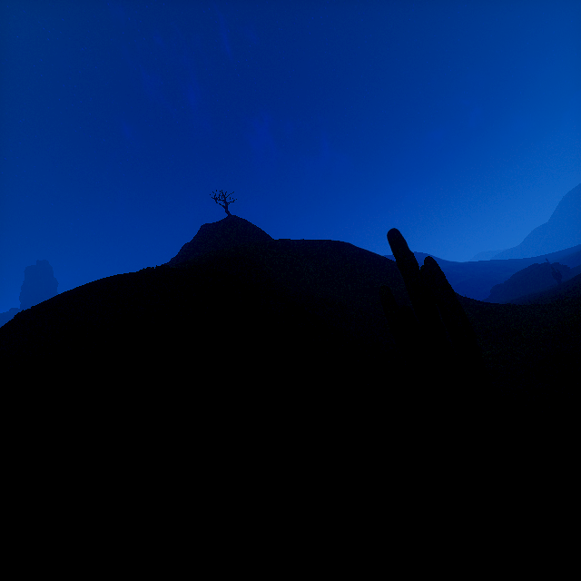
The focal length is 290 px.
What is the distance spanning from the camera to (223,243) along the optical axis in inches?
1131

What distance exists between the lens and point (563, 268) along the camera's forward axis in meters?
62.0

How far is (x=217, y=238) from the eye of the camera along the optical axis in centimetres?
3109

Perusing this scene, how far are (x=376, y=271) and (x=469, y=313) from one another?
7.84m

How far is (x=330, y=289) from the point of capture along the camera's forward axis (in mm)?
22109

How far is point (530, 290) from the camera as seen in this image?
60.5 metres

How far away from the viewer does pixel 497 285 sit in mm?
69562

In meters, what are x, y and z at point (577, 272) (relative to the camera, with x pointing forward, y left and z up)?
(62.12, -61.45, 3.79)

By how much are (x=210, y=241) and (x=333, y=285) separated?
14.8 meters

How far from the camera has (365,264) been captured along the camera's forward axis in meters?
25.2

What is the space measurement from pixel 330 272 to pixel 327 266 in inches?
29.2

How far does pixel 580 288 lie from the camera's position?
24.6 metres

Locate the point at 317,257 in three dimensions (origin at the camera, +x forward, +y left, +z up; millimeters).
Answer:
(25250, -2328, 2880)

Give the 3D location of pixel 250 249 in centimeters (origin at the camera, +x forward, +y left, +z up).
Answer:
(2064, 287, 293)

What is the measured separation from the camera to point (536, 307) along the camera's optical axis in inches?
725
